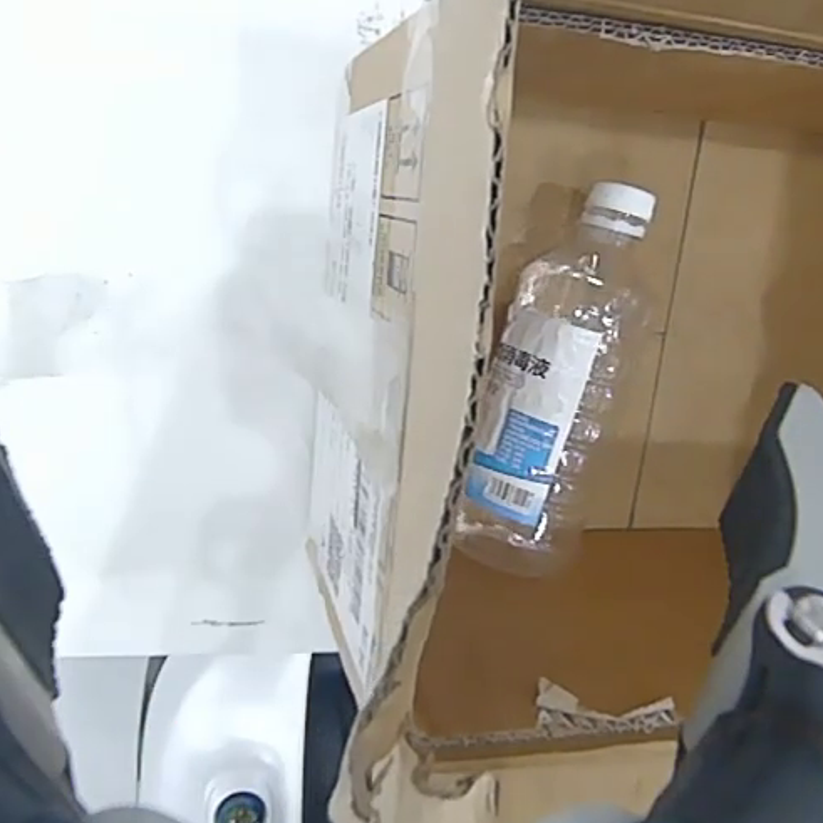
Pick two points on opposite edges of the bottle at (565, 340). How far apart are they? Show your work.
Actual size ≈ 18.0 cm
Edge pixels: (500, 567), (611, 182)
Apparent size = √((611 − 500)² + (567 − 182)²) = 401 px
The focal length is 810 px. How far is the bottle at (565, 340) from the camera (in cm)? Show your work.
Distance from the camera = focal length × actual size / apparent size = 810 × 18.0 / 401 = 36.4 cm
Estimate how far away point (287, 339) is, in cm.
38.5
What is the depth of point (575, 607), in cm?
35.1
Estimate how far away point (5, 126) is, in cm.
33.6
